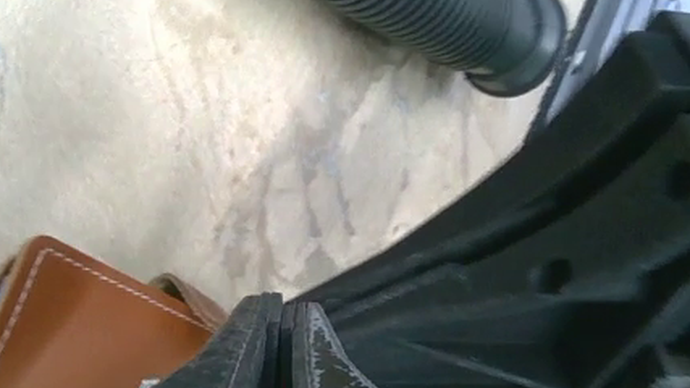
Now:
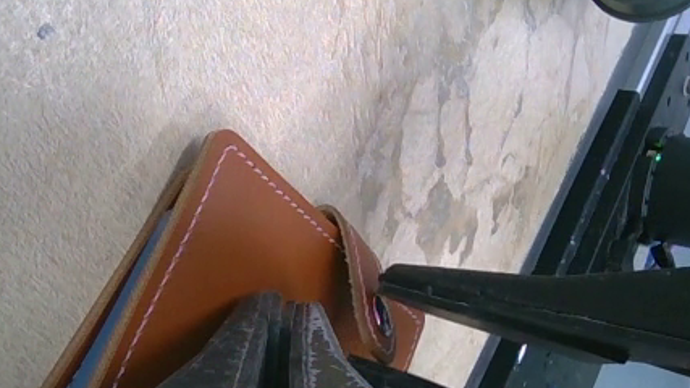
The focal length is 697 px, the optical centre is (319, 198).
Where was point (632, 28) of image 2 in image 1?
[531, 104]
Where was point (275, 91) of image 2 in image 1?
[120, 180]
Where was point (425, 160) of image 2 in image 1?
[297, 232]
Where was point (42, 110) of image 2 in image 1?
out of view
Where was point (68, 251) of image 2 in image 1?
out of view
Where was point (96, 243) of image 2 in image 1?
out of view
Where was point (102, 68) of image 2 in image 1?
out of view
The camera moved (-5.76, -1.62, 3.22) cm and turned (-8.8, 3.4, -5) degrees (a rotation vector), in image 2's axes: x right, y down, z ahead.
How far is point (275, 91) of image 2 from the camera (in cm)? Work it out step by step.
In image 1: (120, 180)
Lens distortion: small
Corrected for the turn = (120, 180) rotated by (8.8, -3.4, 5) degrees = (78, 50)
Shift in x = 78 − 275 = -197 px
Pixels from centre = 78 − 319 = -241 px
Depth = (focal length × move right − pixels from centre × move ahead) ÷ shift = (697 × (-5.76) − (-241) × 3.22) ÷ (-197) = (-4014.72 − (-776.02)) ÷ (-197) = -3238.7 ÷ (-197) = 16.4 cm
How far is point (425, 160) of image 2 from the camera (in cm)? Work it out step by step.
In image 1: (297, 232)
Lens distortion: small
Corrected for the turn = (297, 232) rotated by (8.8, -3.4, 5) degrees = (257, 121)
Shift in x = 257 − 425 = -168 px
Pixels from centre = 257 − 319 = -62 px
Depth = (focal length × move right − pixels from centre × move ahead) ÷ shift = (697 × (-5.76) − (-62) × 3.22) ÷ (-168) = (-4014.72 − (-199.64)) ÷ (-168) = -3815.08 ÷ (-168) = 22.7 cm
